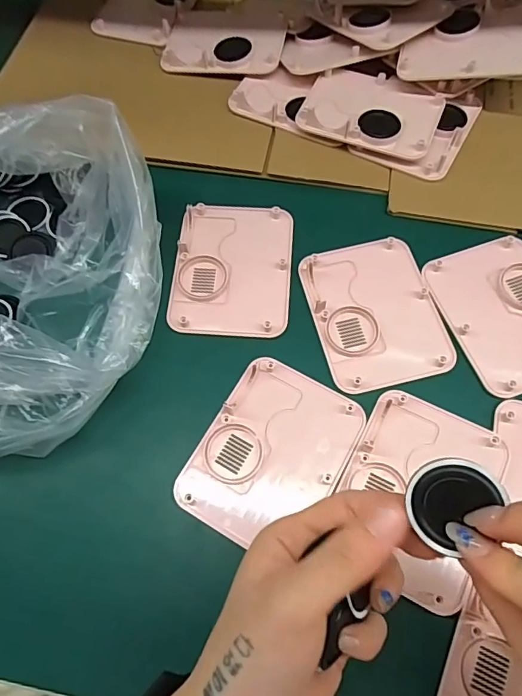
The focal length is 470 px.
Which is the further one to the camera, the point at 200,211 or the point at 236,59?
the point at 236,59

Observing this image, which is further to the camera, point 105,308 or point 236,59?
point 236,59

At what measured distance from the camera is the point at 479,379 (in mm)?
358

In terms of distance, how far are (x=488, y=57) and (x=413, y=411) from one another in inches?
13.04

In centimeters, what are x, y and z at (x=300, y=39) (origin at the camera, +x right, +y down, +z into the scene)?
(4.2, -33.0, 50.7)

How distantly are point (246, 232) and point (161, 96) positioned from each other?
0.581 feet

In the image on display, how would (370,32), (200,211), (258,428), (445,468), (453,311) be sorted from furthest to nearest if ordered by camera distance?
(370,32)
(200,211)
(453,311)
(258,428)
(445,468)

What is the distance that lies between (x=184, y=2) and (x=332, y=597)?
0.62 m

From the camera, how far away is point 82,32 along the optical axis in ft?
1.69

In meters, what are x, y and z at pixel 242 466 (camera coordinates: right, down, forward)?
(-0.013, 0.084, 0.337)

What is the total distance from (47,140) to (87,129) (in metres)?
0.03

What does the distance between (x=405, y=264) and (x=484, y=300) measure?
0.07 meters

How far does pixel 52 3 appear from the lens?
1.805 feet

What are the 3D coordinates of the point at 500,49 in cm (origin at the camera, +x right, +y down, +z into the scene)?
(21.6, -27.0, 42.8)

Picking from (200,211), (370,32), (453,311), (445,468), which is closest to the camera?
(445,468)

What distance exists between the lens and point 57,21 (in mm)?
531

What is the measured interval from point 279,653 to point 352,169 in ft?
1.29

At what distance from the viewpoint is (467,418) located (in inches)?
13.70

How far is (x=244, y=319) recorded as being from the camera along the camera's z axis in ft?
1.25

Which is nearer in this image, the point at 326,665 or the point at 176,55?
the point at 326,665

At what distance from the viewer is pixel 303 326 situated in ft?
1.25

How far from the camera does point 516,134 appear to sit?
0.45 metres

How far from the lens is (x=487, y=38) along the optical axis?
1.450 ft
